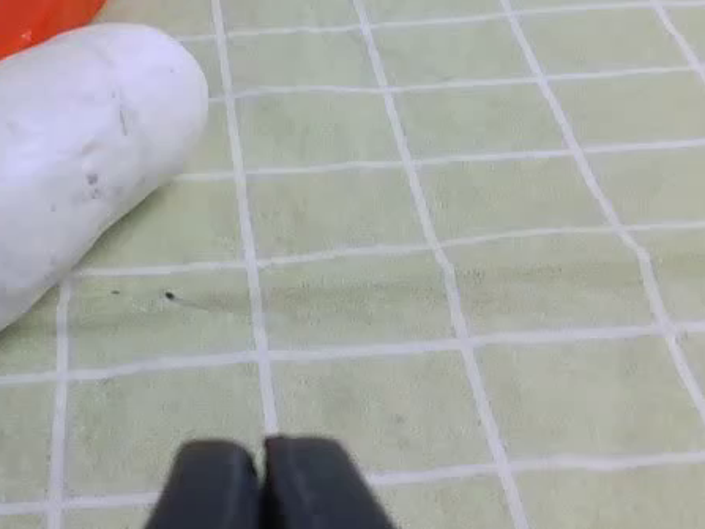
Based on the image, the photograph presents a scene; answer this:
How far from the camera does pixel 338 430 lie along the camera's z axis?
1.080ft

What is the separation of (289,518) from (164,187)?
0.31 meters

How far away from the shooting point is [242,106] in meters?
0.44

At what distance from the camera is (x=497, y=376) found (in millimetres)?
345

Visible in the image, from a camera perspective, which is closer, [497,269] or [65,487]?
[65,487]

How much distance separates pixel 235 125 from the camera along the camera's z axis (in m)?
0.43

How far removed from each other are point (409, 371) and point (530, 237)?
6.3cm

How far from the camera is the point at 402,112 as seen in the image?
1.426ft

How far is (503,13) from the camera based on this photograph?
0.48m

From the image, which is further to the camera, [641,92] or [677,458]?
[641,92]

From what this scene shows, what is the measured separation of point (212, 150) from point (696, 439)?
16.1 centimetres

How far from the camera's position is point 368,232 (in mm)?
388

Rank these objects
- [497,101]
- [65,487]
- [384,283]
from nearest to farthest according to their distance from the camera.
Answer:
[65,487] < [384,283] < [497,101]

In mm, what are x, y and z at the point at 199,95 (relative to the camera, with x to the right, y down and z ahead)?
(-42, -47, 391)

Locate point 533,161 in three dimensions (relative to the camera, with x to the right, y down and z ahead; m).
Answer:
(0.052, -0.030, 0.416)

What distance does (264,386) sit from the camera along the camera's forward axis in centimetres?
33.9

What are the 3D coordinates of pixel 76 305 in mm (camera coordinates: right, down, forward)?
(-70, 11, 359)

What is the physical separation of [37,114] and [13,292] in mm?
44

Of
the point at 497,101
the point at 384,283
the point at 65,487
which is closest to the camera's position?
the point at 65,487

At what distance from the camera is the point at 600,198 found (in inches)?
15.85

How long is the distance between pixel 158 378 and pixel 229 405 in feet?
0.06

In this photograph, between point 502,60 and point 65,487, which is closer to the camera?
point 65,487

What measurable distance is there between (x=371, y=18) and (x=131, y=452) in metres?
0.21
